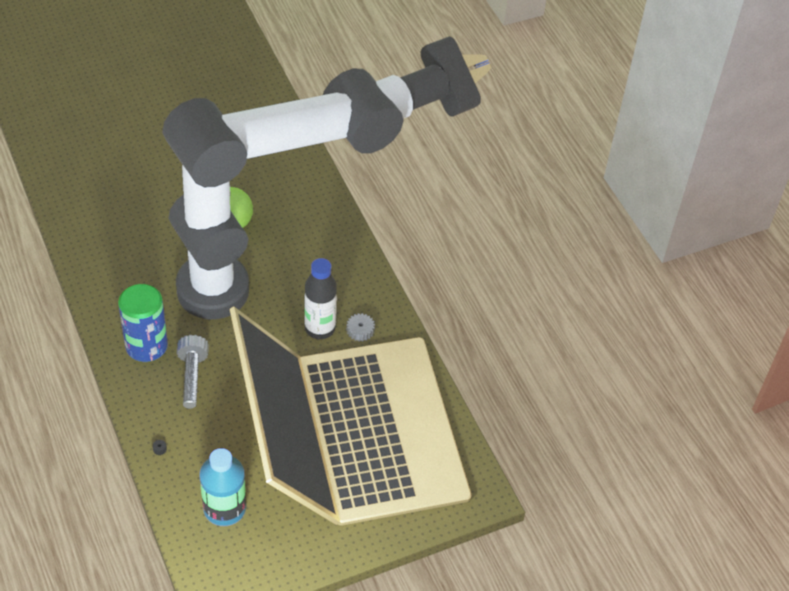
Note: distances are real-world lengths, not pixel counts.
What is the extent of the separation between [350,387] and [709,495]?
1.315 metres

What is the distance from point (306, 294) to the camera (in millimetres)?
2279

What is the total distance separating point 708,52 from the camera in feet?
10.522

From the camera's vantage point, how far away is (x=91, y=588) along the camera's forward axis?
10.109 ft

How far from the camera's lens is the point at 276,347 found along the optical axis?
2.241 meters

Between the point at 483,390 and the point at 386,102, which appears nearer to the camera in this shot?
the point at 386,102

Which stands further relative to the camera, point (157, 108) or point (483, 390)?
point (483, 390)

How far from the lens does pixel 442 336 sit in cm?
352.9

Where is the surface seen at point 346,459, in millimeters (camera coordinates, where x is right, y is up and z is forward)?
(-72, -246, 2200)

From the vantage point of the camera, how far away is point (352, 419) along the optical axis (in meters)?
2.244

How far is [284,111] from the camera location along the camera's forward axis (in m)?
2.146

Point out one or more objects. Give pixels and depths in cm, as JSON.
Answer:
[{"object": "bottle", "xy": [320, 300], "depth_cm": 226.8}, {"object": "laptop", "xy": [351, 427], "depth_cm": 223.5}]

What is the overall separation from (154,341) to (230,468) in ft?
1.004

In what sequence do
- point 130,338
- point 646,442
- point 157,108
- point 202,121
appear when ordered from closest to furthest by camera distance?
point 202,121 → point 130,338 → point 157,108 → point 646,442

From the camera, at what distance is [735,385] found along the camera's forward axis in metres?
3.486

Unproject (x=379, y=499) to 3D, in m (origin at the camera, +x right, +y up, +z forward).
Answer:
(-0.022, -0.301, 2.162)

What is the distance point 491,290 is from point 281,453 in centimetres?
162.7

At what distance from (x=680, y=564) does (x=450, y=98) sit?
1373mm
